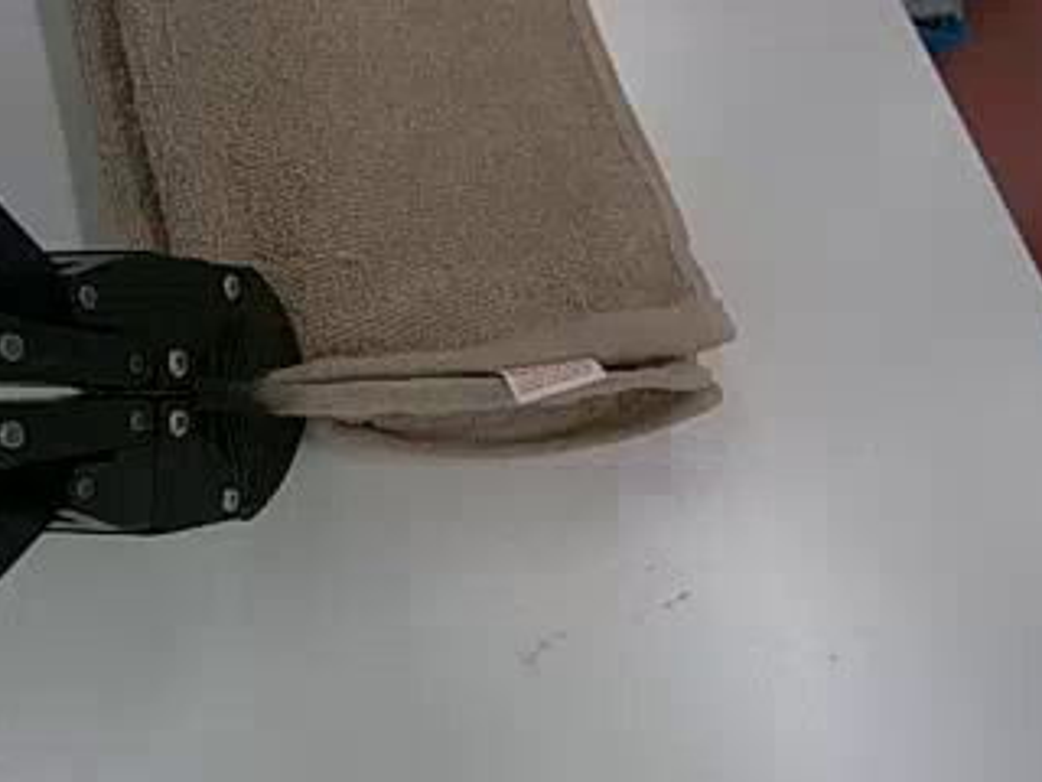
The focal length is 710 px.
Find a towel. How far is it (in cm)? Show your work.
Location: (385, 148)
Edges: (118, 224), (682, 224)
Span in the image = 682 - 118 = 564 px
Actual span ≈ 18.7 cm
Depth = focal length * actual span / span in the image = 710 * 18.7 / 564 = 23.5 cm
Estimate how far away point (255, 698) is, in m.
0.181
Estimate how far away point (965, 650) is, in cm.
27.3
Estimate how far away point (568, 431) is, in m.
0.228
